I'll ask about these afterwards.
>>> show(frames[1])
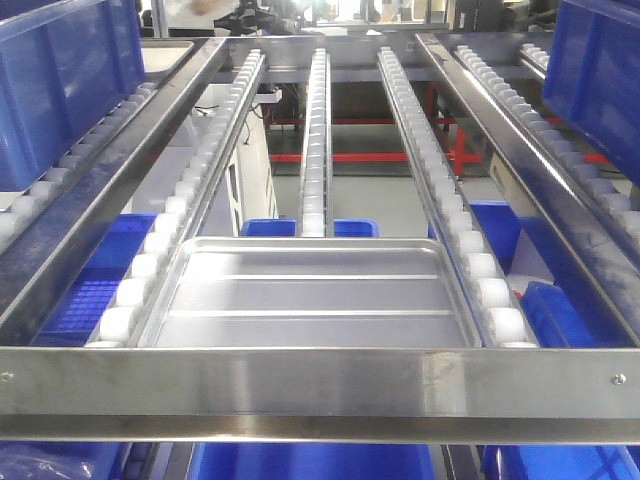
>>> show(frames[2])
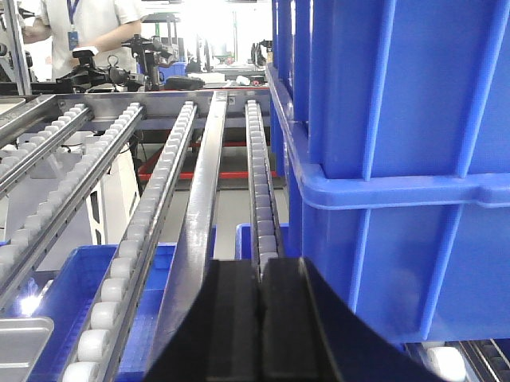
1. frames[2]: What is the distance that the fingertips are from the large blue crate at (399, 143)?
About 171 mm
